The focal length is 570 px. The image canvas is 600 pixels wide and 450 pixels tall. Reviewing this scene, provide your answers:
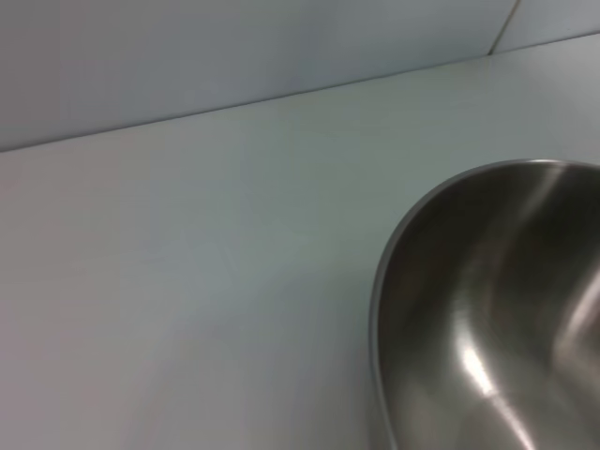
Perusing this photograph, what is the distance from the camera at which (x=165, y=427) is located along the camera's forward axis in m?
0.243

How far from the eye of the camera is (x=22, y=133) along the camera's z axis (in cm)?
32.1

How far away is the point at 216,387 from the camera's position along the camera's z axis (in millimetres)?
259

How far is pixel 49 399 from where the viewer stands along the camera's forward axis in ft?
0.790

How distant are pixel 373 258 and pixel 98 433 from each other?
0.168 metres

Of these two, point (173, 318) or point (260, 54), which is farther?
point (260, 54)

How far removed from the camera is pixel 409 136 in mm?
405

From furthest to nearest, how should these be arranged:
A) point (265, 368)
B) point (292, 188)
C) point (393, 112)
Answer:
1. point (393, 112)
2. point (292, 188)
3. point (265, 368)

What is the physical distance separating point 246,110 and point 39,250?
0.541 feet

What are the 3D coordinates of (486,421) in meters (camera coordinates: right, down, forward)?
(0.089, 0.090, 0.266)

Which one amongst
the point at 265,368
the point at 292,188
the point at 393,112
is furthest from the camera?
the point at 393,112

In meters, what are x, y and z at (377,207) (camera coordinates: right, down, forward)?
(0.052, -0.012, 0.353)

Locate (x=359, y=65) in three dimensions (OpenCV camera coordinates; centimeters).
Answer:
(4.8, -11.9, 42.0)

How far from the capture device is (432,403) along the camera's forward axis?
26.3 cm

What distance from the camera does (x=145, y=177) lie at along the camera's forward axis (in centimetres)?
33.2

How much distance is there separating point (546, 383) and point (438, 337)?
0.191ft

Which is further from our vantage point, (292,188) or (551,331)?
(292,188)

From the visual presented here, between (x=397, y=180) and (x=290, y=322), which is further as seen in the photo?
(x=397, y=180)

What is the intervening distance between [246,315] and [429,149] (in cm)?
19.2

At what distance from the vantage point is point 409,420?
9.97 inches

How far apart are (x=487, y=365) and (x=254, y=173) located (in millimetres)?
171

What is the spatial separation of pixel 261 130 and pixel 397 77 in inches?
5.39

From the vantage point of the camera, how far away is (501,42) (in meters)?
0.495
